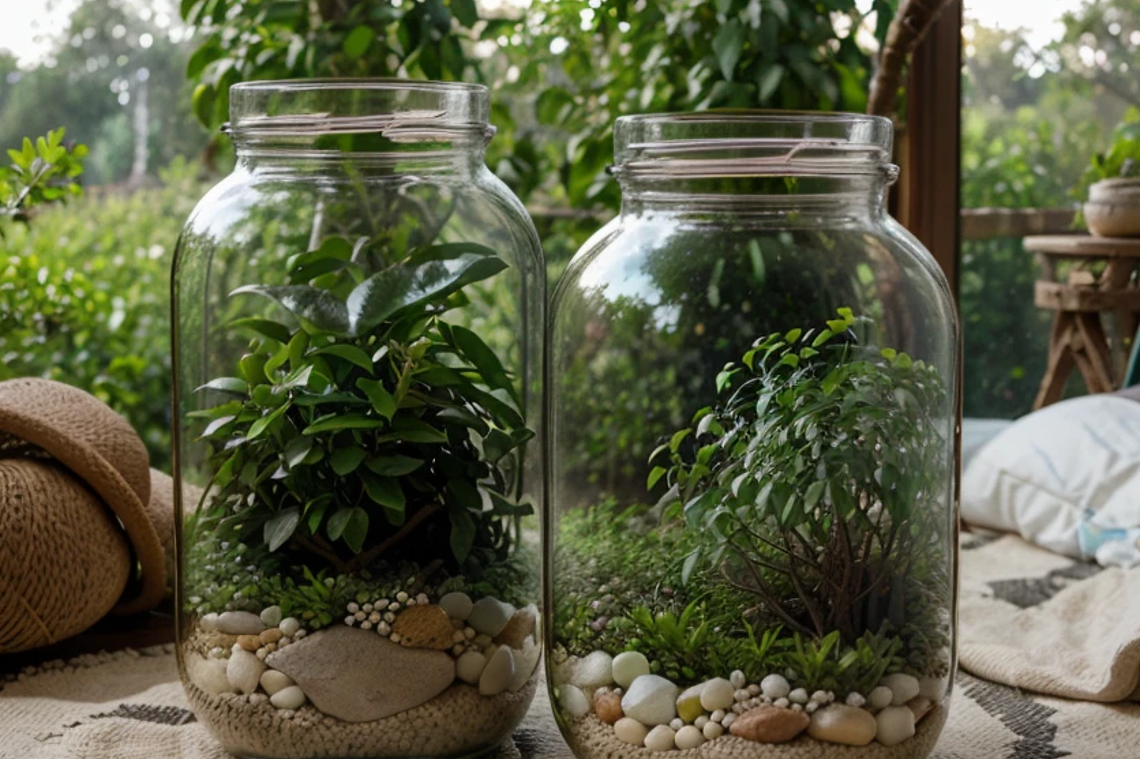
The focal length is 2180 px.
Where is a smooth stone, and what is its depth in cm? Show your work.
Position in the image: (363, 673)
Opposite edges: (267, 661), (453, 682)
Span in pixels = √((453 - 267)² + (682 - 661)²) = 187 px
Actual span ≈ 7.5 cm
Depth = focal length · actual span / span in pixels = 2180 · 7.5 / 187 = 87.4 cm
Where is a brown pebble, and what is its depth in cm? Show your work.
Position in the image: (771, 724)
Opposite edges: (731, 726), (807, 721)
Span in pixels = √((807 - 731)² + (726 - 721)²) = 76 px
Actual span ≈ 2.9 cm
Depth = focal length · actual span / span in pixels = 2180 · 2.9 / 76 = 83.2 cm
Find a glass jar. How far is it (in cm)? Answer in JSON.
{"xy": [753, 474], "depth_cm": 83.2}
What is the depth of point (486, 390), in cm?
91.9
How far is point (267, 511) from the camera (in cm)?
89.0
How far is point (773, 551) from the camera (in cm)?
83.4
